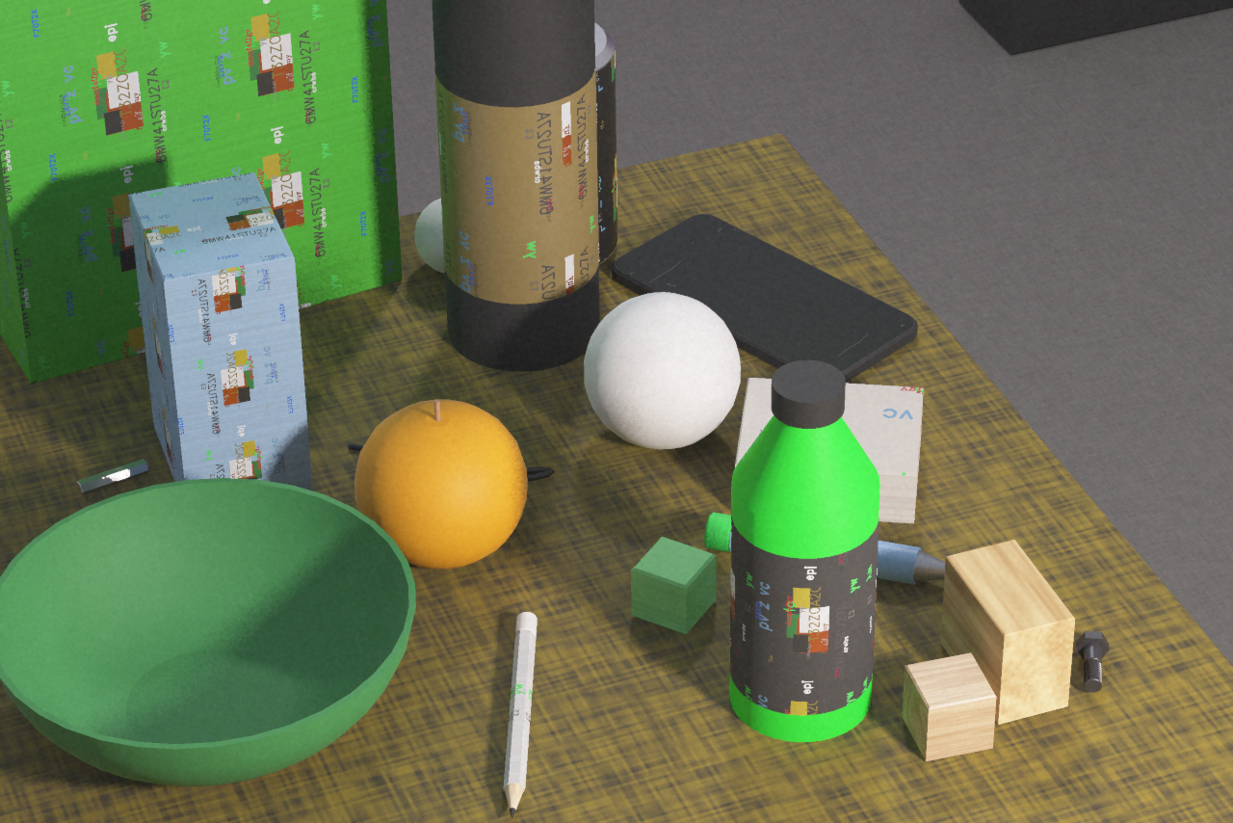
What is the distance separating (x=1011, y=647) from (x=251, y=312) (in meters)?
0.372

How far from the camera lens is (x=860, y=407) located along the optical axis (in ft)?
5.335

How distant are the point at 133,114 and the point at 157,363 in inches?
4.89

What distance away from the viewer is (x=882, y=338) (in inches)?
67.23

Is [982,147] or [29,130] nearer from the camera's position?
[29,130]

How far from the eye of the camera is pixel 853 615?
1.446m

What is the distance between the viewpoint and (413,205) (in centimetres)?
307.0

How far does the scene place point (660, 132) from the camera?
316.7cm

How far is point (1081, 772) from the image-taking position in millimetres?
1459

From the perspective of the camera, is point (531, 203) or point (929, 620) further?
point (531, 203)

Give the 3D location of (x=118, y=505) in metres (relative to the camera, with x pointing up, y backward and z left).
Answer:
(-0.041, -1.528, 0.219)

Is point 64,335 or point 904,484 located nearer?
point 904,484

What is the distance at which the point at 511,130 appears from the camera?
5.323ft

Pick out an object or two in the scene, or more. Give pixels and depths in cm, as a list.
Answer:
- bottle (803, 565): 142.1 cm

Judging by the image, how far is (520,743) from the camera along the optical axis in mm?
1465

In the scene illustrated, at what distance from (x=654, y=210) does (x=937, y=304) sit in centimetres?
114.1

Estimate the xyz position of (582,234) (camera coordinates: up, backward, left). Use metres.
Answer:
(0.085, -1.674, 0.016)

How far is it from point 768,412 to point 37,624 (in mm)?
356
